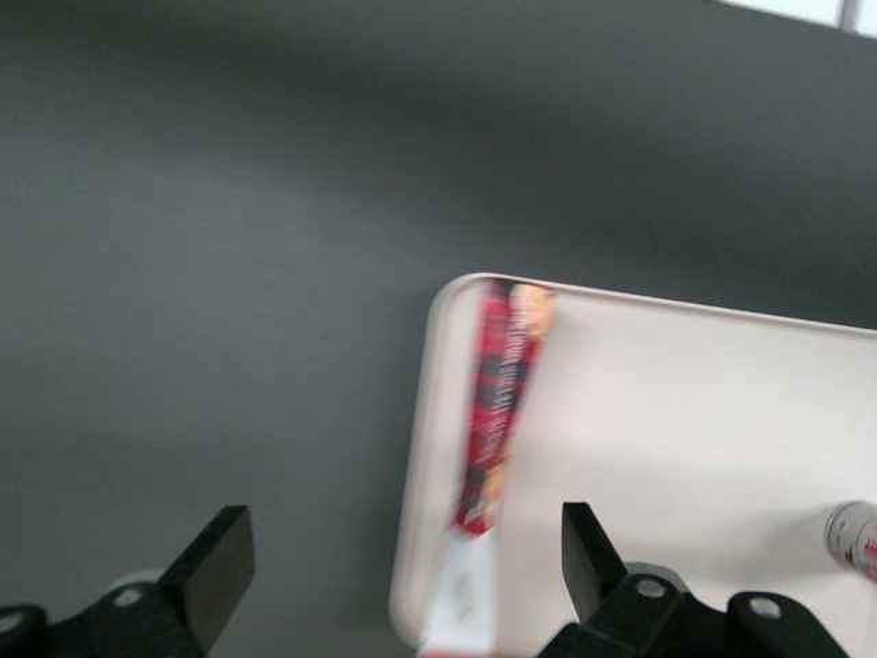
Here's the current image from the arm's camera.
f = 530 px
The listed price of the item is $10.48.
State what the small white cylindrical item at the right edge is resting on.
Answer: A pale tray.
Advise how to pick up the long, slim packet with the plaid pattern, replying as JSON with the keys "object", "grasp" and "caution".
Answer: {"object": "long, slim plaid packet", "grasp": "close the jaws across its narrow width near the middle", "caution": "grip gently to avoid crushing it"}
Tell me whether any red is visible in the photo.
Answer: Yes, there is red visible in the photo.
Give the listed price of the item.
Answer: The listed price of the item is $10.48.
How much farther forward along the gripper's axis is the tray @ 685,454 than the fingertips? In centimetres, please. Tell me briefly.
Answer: 20.9 cm forward.
